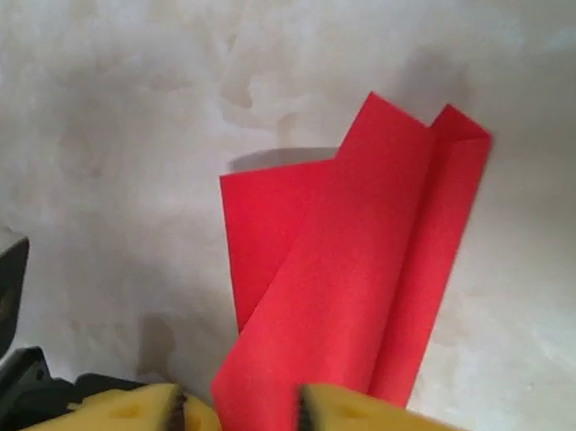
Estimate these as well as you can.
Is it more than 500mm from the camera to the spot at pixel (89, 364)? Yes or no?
No.
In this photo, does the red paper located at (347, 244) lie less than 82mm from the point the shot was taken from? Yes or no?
No.
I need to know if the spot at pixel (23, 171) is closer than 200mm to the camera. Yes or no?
No.
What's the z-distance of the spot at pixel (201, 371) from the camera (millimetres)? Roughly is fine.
195mm.
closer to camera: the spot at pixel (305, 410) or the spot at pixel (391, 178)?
The spot at pixel (305, 410).
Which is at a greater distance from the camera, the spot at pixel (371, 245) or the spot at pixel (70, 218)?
The spot at pixel (70, 218).
